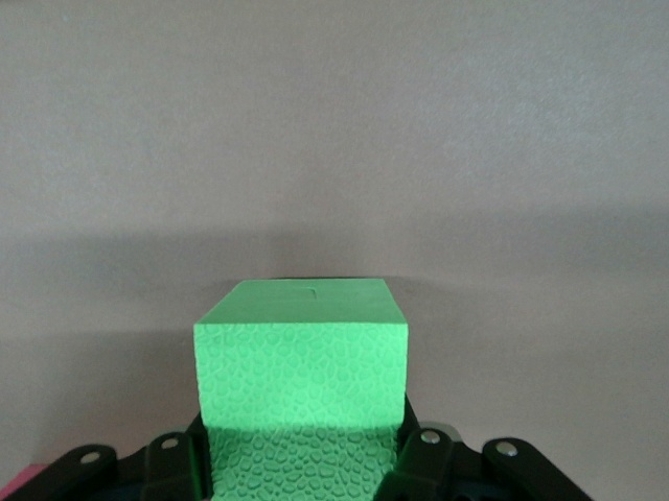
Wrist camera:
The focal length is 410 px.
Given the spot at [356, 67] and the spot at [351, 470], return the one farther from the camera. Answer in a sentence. The spot at [356, 67] is deeper.
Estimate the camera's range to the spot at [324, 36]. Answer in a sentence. Its depth is about 0.168 m.
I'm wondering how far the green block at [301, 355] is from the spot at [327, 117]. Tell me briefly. Approximately 0.106 m.
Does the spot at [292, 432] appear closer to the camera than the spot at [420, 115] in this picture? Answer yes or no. Yes
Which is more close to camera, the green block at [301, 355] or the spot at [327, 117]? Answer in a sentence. I'd say the green block at [301, 355].
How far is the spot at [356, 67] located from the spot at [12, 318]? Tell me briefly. 0.201 m or so.
